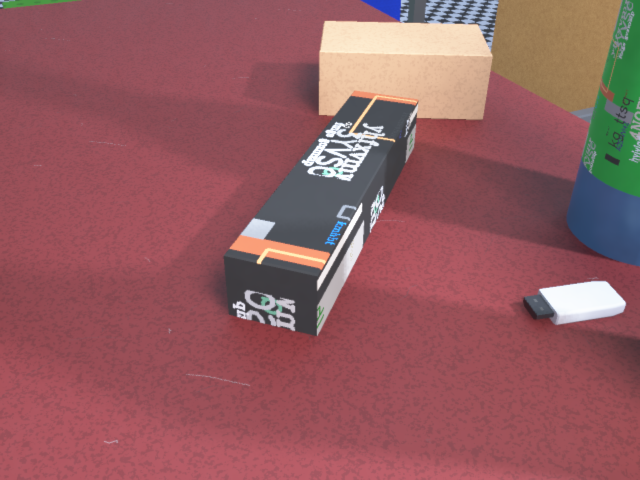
Depth of the plug @ (575, 302) from the viewer?
a: 52.4 inches
b: 6.2 inches
c: 25.7 inches
d: 12.6 inches
d
What's the camera depth reading for the box @ (320, 216)?
a: 28.8 inches
b: 12.9 inches
c: 19.2 inches
b
dist the spot at pixel (397, 115) to the box @ (320, 216)?
a: 2.7 inches
b: 5.1 inches
b
distance from camera to the spot at pixel (118, 338)?
a: 12.1 inches
b: 8.5 inches
a
Tell me how far into the scene the spot at pixel (103, 309) sits, measured from the camera.
a: 19.5 inches
b: 29.9 inches
c: 12.8 inches
c
